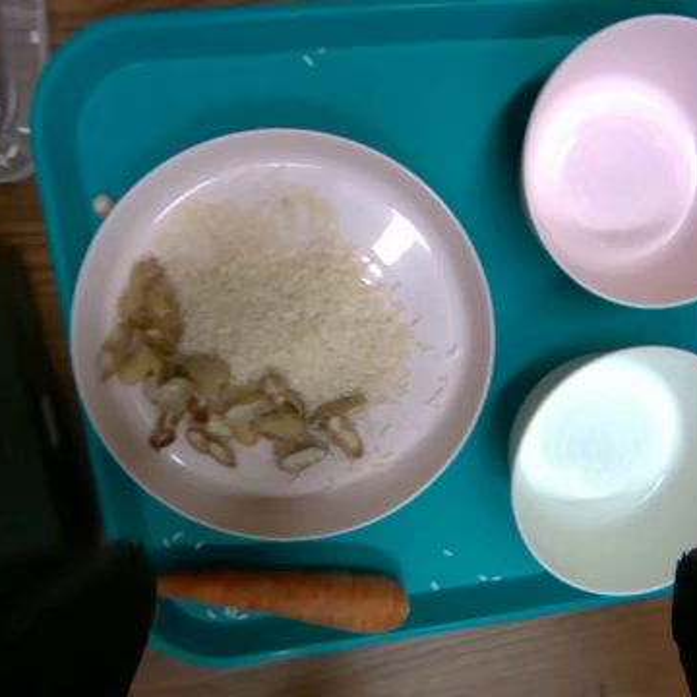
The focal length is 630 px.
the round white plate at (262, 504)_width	18.7 cm
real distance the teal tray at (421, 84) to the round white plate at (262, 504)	21.4 cm
